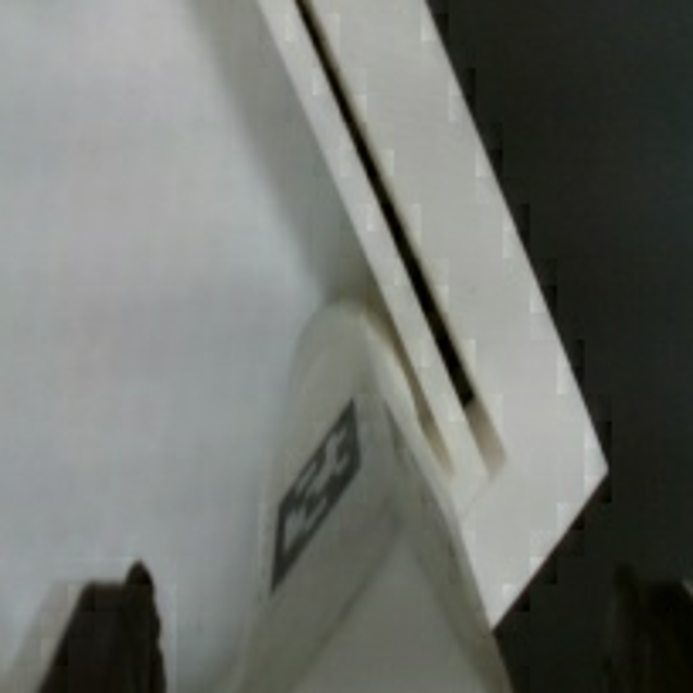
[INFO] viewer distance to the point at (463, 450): 14 centimeters
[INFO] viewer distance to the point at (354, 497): 9 centimeters
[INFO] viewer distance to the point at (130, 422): 16 centimeters
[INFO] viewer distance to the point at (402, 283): 13 centimeters
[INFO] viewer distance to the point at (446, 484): 14 centimeters
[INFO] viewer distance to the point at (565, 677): 18 centimeters
